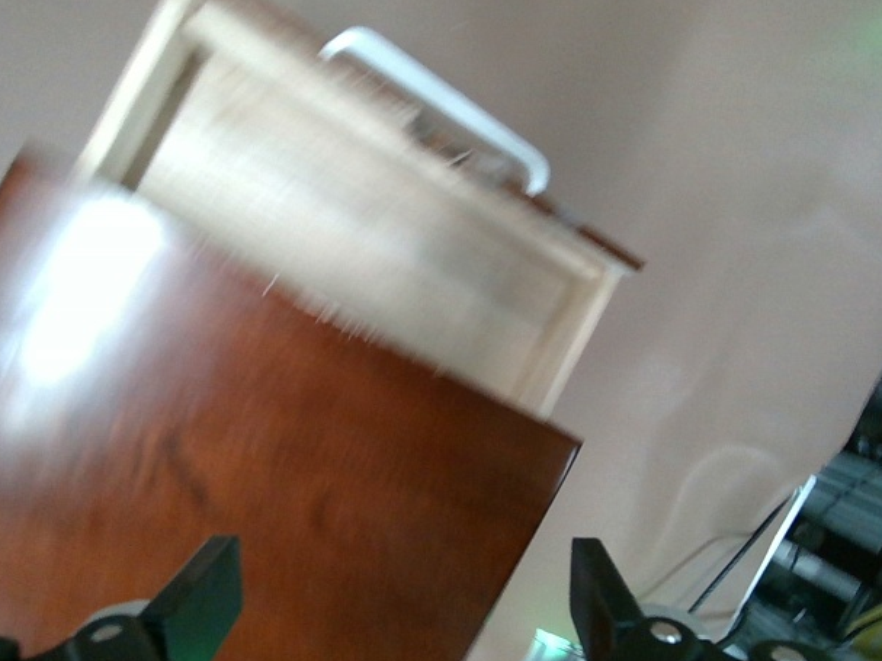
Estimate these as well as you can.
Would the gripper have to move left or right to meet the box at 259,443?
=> left
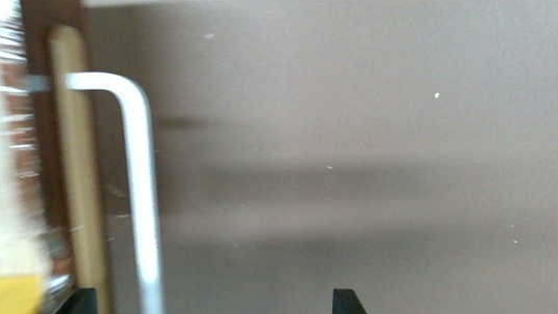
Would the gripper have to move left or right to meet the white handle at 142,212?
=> left
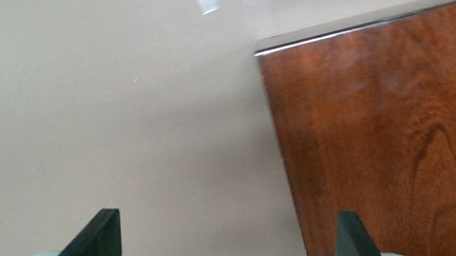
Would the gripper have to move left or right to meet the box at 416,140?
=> right
